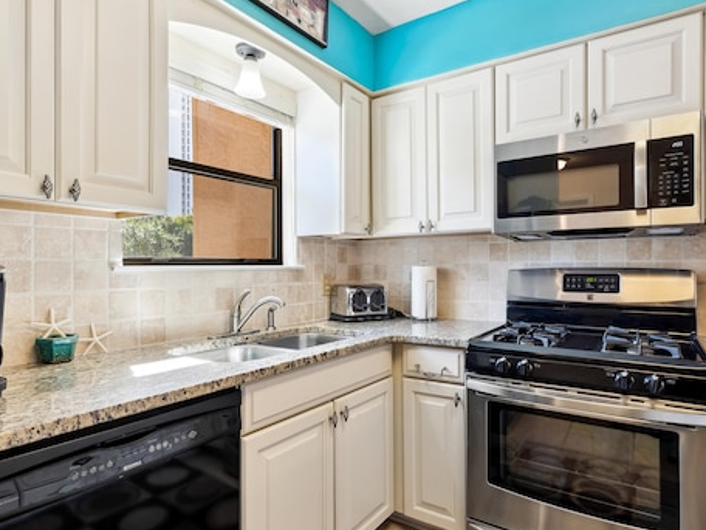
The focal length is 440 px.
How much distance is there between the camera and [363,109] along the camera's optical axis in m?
2.57

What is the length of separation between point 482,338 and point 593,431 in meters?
0.54

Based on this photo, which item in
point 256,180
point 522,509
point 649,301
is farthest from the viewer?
point 256,180

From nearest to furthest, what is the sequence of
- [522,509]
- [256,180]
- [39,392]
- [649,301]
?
[39,392] → [522,509] → [649,301] → [256,180]

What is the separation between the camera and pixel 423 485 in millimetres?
1963

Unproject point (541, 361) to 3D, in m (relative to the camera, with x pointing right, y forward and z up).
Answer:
(0.71, 1.58, -0.37)

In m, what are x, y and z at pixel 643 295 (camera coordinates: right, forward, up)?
(1.35, 1.93, -0.14)

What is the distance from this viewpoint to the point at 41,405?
1.04m

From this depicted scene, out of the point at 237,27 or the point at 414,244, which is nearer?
the point at 237,27

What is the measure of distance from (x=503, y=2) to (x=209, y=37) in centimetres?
147

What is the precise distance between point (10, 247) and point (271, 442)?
40.9 inches

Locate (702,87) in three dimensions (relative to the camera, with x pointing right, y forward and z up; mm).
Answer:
(1378, 1663, 695)

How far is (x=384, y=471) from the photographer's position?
1975 mm

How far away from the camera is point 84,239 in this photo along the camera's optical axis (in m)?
1.63

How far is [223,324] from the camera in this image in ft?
6.82

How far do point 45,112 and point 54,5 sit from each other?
1.00 ft

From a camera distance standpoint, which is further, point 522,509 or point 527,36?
point 527,36

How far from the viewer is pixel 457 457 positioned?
1.87 m

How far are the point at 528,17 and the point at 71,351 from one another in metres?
2.46

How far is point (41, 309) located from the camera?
4.98ft

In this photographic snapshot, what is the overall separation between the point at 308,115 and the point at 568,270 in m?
1.64

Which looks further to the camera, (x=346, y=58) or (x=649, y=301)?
(x=346, y=58)

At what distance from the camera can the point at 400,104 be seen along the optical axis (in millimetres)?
2495
